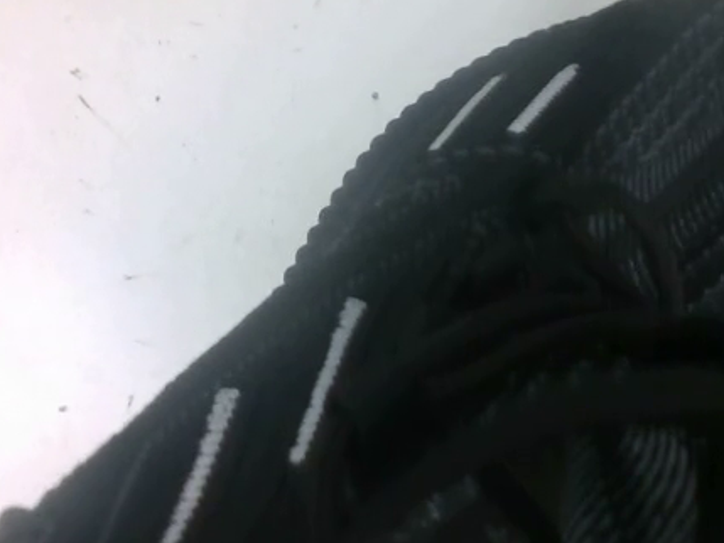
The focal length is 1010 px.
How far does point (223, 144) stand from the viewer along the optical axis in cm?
42.0

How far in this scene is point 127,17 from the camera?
40.7cm

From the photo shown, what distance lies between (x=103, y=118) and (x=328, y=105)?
0.316ft

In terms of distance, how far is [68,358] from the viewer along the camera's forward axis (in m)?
0.387

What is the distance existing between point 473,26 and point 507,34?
0.063 ft

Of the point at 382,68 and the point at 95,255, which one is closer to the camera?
the point at 95,255

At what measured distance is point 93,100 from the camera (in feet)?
1.309

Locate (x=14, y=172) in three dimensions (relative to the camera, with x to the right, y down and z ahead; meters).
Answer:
(-0.129, -0.036, 0.384)

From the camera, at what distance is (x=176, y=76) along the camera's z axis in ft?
1.359

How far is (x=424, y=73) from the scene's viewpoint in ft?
1.531

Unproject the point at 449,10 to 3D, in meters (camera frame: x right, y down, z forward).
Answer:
(0.041, -0.121, 0.476)

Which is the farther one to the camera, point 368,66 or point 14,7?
point 368,66

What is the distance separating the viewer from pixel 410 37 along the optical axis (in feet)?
1.526

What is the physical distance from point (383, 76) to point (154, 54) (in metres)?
0.103

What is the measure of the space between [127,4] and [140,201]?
0.256 ft

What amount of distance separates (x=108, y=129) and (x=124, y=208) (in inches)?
1.23

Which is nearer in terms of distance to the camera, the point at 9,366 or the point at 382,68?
the point at 9,366

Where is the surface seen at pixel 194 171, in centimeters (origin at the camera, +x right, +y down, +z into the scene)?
(-6.7, -4.1, 41.4)

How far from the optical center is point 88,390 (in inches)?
15.30

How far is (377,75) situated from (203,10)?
0.266 feet

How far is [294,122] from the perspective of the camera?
43.5 centimetres
